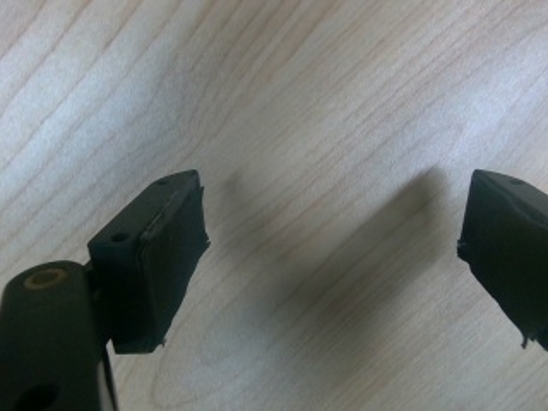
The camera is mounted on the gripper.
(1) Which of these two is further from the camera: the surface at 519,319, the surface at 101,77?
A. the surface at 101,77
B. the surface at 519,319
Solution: A
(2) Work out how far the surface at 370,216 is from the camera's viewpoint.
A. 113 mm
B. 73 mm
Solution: A
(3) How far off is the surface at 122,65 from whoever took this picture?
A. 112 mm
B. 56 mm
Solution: A
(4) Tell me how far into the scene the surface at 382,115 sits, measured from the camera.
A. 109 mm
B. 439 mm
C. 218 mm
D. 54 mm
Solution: A
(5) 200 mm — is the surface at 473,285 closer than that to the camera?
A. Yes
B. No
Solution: A
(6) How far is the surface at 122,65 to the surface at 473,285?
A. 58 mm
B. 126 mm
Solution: B
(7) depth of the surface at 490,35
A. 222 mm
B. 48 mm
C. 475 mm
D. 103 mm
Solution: D
